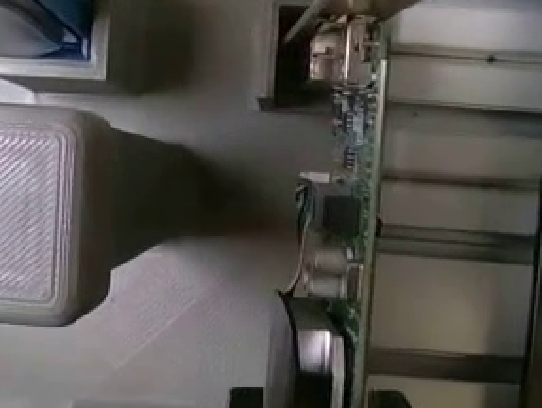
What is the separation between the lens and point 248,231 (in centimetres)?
23.6

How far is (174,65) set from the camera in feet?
0.769

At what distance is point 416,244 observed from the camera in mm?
240

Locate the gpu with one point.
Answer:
(342, 227)

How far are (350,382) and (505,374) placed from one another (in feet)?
0.336

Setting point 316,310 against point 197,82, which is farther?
point 197,82

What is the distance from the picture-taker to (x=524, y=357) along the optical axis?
0.226 m

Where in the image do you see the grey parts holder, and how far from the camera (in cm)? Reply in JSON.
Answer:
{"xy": [203, 322], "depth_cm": 23.7}

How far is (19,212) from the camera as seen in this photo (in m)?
0.094

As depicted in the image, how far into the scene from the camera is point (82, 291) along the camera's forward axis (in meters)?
0.098

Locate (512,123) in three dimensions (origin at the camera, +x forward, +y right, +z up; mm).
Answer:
(238, 77, 25)

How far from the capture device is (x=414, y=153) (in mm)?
240

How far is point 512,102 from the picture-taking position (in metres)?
0.238

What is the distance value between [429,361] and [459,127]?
0.076 metres

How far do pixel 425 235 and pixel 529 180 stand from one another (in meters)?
0.037

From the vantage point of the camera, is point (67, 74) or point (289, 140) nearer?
point (67, 74)

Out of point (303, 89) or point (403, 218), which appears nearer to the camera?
point (303, 89)

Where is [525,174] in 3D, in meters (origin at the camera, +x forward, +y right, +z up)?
(0.238, 0.081, 0.009)

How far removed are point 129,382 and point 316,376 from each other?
0.325 feet
